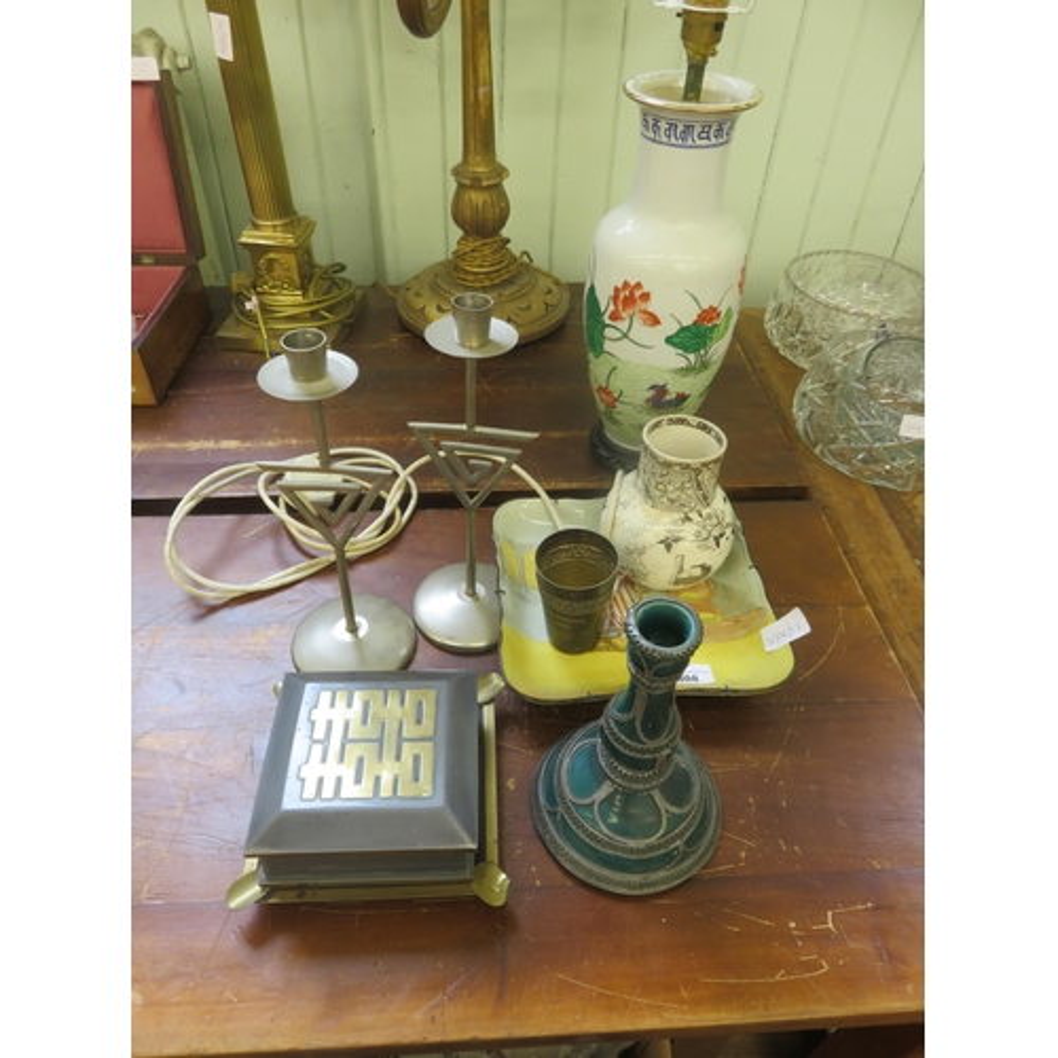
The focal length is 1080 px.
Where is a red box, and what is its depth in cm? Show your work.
Pixel: (161, 244)
Opposite edges: (161, 70), (161, 396)
Size in pixels = 396 - 70 = 326 px
True size ≈ 28.1 cm
Distance from the camera = focal length × true size / size in pixels = 1080 × 28.1 / 326 = 93.1 cm
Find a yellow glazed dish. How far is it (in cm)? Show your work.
Pixel: (606, 663)
Opposite edges: (500, 593), (792, 654)
Size in pixels = √((792 - 500)² + (654 - 593)²) = 298 px
True size ≈ 19.4 cm
Distance from the camera = focal length × true size / size in pixels = 1080 × 19.4 / 298 = 70.3 cm
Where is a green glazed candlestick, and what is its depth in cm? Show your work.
Pixel: (633, 773)
Opposite edges: (610, 891), (667, 597)
Size in pixels = √((667 - 610)² + (891 - 597)²) = 299 px
True size ≈ 16.8 cm
Distance from the camera = focal length × true size / size in pixels = 1080 × 16.8 / 299 = 60.7 cm
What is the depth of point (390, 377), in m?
0.93
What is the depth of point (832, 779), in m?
0.65
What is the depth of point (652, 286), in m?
0.75
